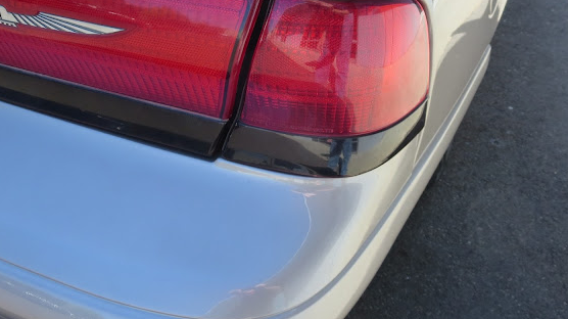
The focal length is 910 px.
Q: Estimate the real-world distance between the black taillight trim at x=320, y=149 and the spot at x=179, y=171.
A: 153 millimetres
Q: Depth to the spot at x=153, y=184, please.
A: 970 millimetres
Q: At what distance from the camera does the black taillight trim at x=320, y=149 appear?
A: 988 millimetres
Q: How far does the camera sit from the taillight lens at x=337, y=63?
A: 972 millimetres
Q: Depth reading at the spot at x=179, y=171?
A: 975 millimetres
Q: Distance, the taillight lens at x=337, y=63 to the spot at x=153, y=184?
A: 234 millimetres
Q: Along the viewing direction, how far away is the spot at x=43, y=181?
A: 995 millimetres
